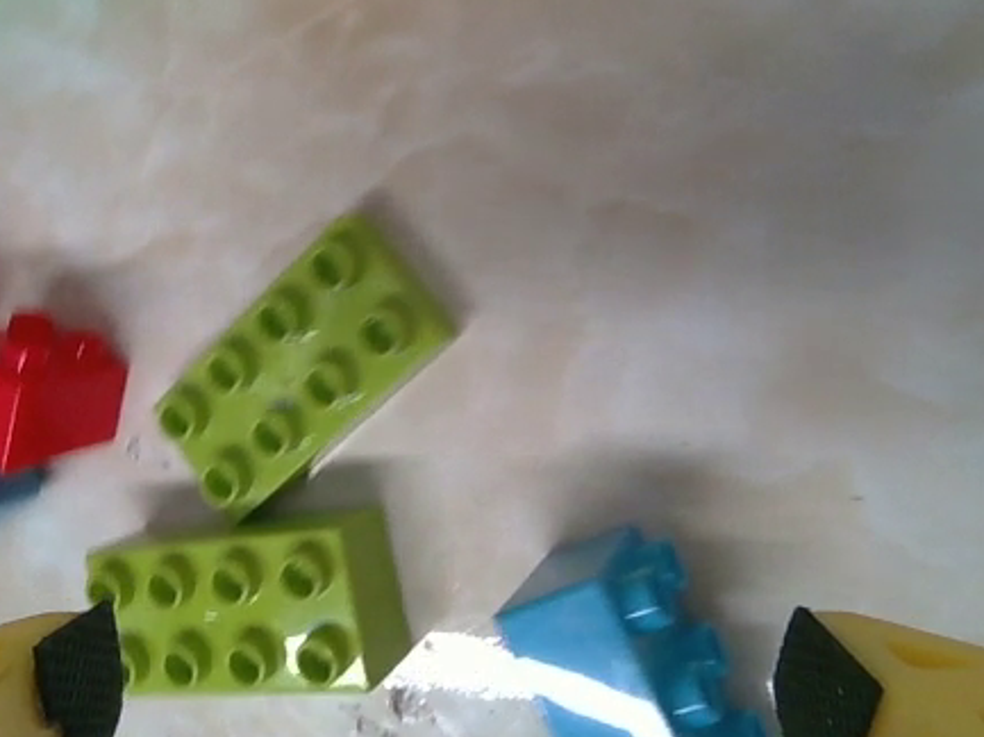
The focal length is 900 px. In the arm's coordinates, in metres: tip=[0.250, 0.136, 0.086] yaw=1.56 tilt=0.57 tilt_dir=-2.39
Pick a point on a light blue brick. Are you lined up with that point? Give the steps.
Light blue brick: pixel (655, 676)
Going straight down, the gripper lands at: (612, 490)
Error right in the picture ≈ 0.012 m
Error up in the picture ≈ -0.022 m
Picture right, in the arm's axes = (cos(yaw), sin(yaw)) = (cos(1.56), sin(1.56)) = (0.011, 1.000)
Picture up, in the arm's axes = (-sin(yaw), cos(yaw)) = (-1.000, 0.011)
Move = error right × picture right + error up × picture up = 0.012 × (0.011, 1.000) + (-0.022) × (-1.000, 0.011) = (0.022, 0.012) m
Goal = tip + move = (0.250, 0.136) + (0.022, 0.012) = (0.272, 0.148) m
Length of the move = √(0.022² + 0.012²) = 0.025 m
Lined up (within 0.02 m)? 0.025 ≥ 0.02, so no
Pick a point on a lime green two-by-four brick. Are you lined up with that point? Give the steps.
Lime green two-by-four brick: pixel (246, 601)
Going straight down, the gripper lands at: (612, 490)
Error right in the picture ≈ -0.065 m
Error up in the picture ≈ -0.023 m
Picture right, in the arm's axes = (cos(yaw), sin(yaw)) = (cos(1.56), sin(1.56)) = (0.011, 1.000)
Picture up, in the arm's axes = (-sin(yaw), cos(yaw)) = (-1.000, 0.011)
Move = error right × picture right + error up × picture up = -0.065 × (0.011, 1.000) + (-0.023) × (-1.000, 0.011) = (0.022, -0.065) m
Goal = tip + move = (0.250, 0.136) + (0.022, -0.065) = (0.272, 0.071) m
Length of the move = √(0.022² + (-0.065)²) = 0.069 m
Lined up (within 0.02 m)? 0.069 ≥ 0.02, so no
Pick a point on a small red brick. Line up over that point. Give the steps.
Small red brick: pixel (14, 390)
Going straight down, the gripper lands at: (612, 490)
Error right in the picture ≈ -0.112 m
Error up in the picture ≈ 0.017 m
Picture right, in the arm's axes = (cos(yaw), sin(yaw)) = (cos(1.56), sin(1.56)) = (0.011, 1.000)
Picture up, in the arm's axes = (-sin(yaw), cos(yaw)) = (-1.000, 0.011)
Move = error right × picture right + error up × picture up = -0.112 × (0.011, 1.000) + 0.017 × (-1.000, 0.011) = (-0.018, -0.112) m
Goal = tip + move = (0.250, 0.136) + (-0.018, -0.112) = (0.232, 0.024) m
Length of the move = √((-0.018)² + (-0.112)²) = 0.113 m
Lined up before the move (within 0.02 m)? 0.113 ≥ 0.02, so no
